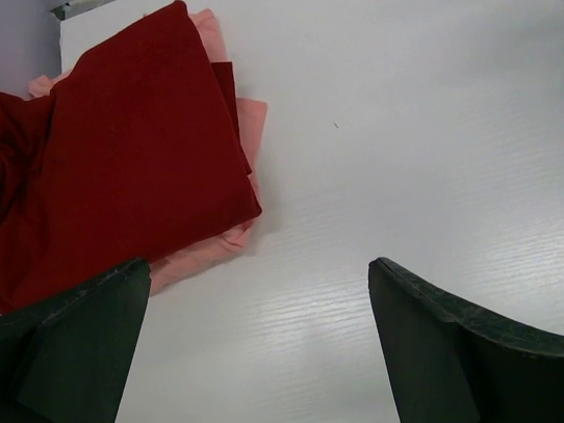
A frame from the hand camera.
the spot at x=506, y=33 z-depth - 35.9 cm.
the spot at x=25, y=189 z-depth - 35.9 cm.
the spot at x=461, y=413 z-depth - 7.7 cm.
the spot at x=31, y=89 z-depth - 42.9 cm.
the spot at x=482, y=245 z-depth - 31.1 cm.
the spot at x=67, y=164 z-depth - 35.7 cm.
